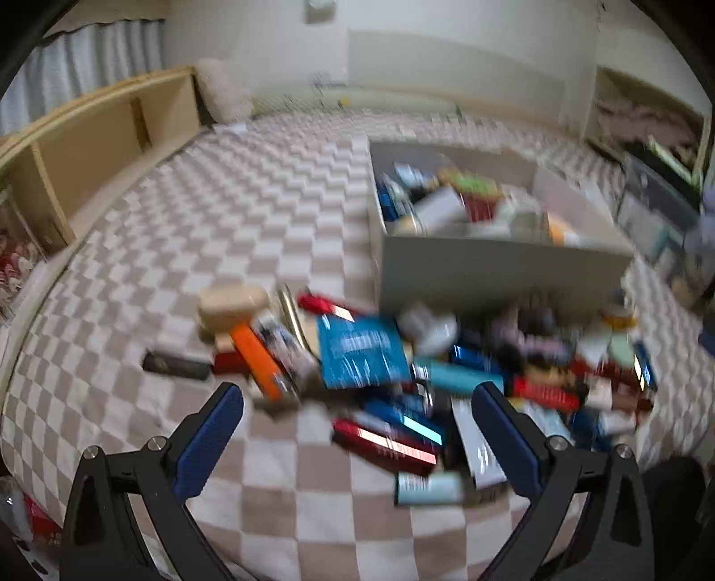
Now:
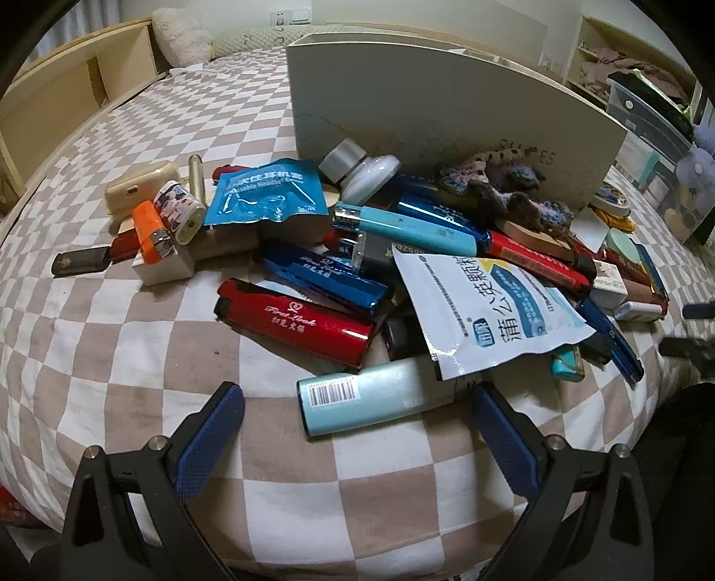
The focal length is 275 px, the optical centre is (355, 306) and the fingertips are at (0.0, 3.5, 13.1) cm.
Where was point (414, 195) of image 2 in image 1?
[465, 345]
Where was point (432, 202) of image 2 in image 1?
[477, 350]
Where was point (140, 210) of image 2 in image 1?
[246, 341]
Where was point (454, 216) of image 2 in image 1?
[491, 362]
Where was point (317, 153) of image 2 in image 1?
[394, 306]
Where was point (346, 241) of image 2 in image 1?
[418, 386]
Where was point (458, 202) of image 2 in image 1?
[495, 352]
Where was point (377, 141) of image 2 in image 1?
[441, 299]
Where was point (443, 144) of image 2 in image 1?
[488, 297]
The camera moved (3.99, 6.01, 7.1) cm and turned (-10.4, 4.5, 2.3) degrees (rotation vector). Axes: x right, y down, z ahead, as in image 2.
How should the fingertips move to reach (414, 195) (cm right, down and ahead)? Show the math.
Match in image 1: (465, 345)
Lens distortion: too large to triangulate
Estimated depth ~ 16.4 cm
Right of the camera ~ 3.8 cm
Down from the camera ~ -7.1 cm
From the fingertips = (right, down, depth) - fingertips = (3.8, -7.1, 16.4) - (0.0, 3.5, 13.1) = (3.8, -10.6, 3.3) cm
Would closing now pinch that exact spot? no
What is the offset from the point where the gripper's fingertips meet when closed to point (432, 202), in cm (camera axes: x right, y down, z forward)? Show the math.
Match in image 1: (477, 350)
Lens distortion: too large to triangulate
Estimated depth ~ 16.2 cm
Right of the camera ~ 4.9 cm
Down from the camera ~ -6.7 cm
From the fingertips = (right, down, depth) - fingertips = (4.9, -6.7, 16.2) - (0.0, 3.5, 13.1) = (4.9, -10.2, 3.1) cm
Would closing now pinch that exact spot? no
